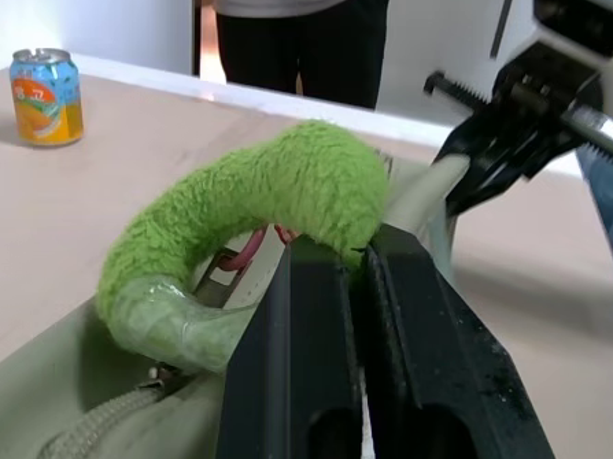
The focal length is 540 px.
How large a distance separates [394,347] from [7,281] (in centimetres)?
37.9

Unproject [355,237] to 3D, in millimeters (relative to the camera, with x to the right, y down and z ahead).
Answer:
(8, 1, 85)

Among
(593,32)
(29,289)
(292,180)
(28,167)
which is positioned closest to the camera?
(292,180)

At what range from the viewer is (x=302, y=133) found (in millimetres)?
105

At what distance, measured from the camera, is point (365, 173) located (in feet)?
0.298

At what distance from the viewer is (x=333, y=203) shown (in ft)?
0.291

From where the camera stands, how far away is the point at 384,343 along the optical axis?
68 millimetres

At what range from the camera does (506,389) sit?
6.3cm

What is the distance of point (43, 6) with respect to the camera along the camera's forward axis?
2.747 ft

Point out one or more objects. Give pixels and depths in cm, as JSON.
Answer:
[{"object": "green plush keychain", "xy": [270, 200], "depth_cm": 10.3}]

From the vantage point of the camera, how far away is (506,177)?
0.820 feet

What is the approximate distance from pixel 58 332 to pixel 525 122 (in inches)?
9.02

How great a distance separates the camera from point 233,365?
6.7 centimetres

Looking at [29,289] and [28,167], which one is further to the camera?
[28,167]

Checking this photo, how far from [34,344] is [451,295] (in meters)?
0.098

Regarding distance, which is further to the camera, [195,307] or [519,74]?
[519,74]

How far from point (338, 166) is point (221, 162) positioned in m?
0.035

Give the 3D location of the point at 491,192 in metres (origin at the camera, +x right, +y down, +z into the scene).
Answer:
(0.085, -0.017, 0.250)
